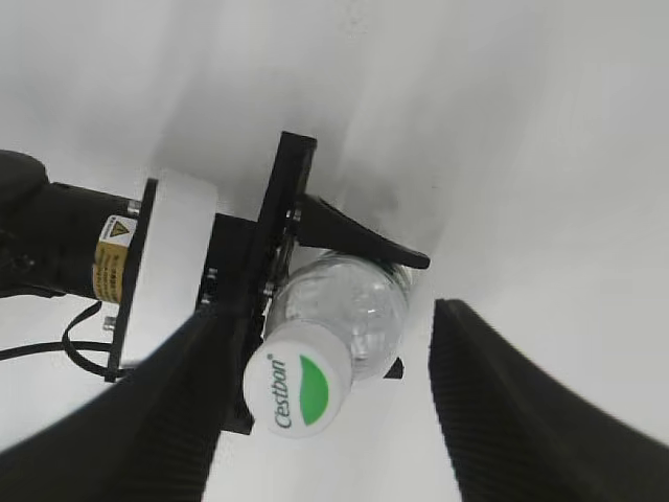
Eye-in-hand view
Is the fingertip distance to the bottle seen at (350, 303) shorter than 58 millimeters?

no

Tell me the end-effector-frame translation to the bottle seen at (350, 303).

right 9 millimeters, down 39 millimeters, forward 76 millimeters

